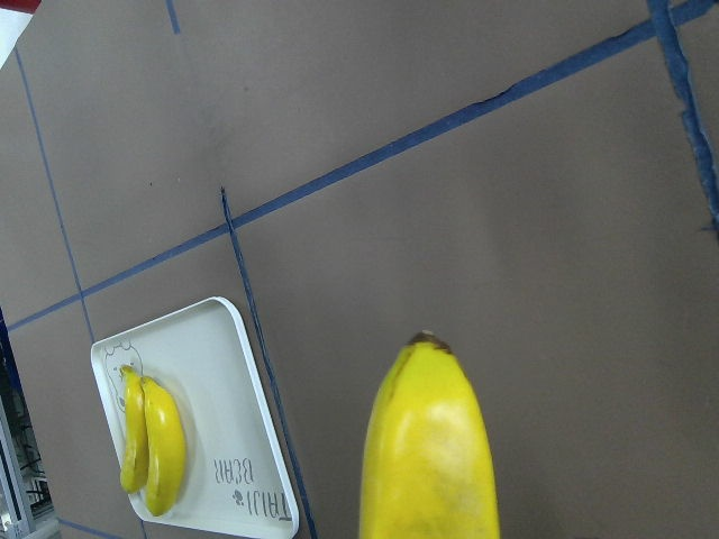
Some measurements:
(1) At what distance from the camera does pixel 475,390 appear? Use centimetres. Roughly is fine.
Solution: Somewhere near 38 cm.
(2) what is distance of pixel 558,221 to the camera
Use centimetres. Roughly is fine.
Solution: Close to 32 cm.
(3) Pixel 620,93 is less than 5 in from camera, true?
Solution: no
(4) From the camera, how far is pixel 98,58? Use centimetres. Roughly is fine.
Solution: Close to 64 cm.
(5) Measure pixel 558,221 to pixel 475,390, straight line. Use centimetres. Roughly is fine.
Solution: About 14 cm, straight-line.
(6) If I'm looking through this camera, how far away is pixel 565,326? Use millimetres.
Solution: I'd estimate 330 mm.
